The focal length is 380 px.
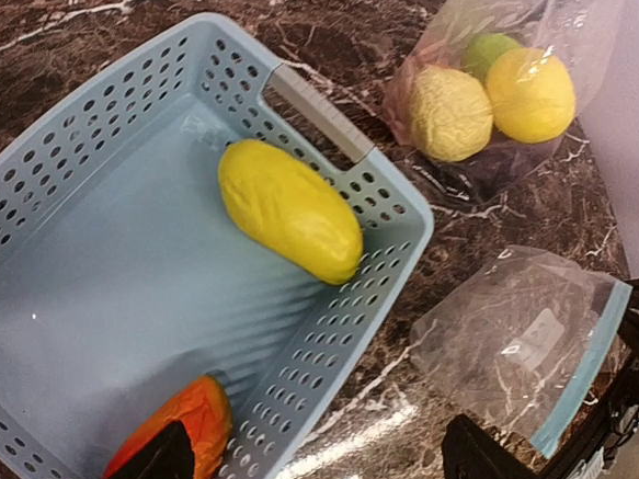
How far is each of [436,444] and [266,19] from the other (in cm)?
43.8

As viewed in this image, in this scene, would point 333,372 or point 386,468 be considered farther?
point 386,468

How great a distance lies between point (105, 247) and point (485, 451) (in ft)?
0.792

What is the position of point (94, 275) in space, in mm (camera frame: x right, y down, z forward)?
(-148, 24, 217)

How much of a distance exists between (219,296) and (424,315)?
0.171m

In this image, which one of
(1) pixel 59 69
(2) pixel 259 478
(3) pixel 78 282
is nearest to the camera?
(2) pixel 259 478

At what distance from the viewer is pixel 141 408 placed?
0.688 ft

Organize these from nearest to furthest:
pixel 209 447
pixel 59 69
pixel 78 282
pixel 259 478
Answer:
pixel 259 478, pixel 209 447, pixel 78 282, pixel 59 69

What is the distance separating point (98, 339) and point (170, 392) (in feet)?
0.195

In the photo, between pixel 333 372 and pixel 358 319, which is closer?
pixel 333 372

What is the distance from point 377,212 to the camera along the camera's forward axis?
0.260m

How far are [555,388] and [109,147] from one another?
328mm

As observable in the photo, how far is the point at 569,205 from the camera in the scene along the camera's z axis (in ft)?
1.614

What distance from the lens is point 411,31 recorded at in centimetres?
42.4

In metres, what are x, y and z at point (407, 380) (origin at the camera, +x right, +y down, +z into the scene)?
(0.075, 0.119, 0.298)

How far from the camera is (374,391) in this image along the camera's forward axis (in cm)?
28.4

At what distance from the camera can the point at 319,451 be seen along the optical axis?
0.831ft

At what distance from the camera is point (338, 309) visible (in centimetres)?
24.6

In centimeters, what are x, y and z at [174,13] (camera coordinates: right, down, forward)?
(-13.4, -21.1, 29.0)

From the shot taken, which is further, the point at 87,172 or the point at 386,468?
the point at 386,468

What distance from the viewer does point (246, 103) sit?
25.0 centimetres

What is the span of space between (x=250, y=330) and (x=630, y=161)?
2.594ft

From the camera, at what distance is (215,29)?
209 mm
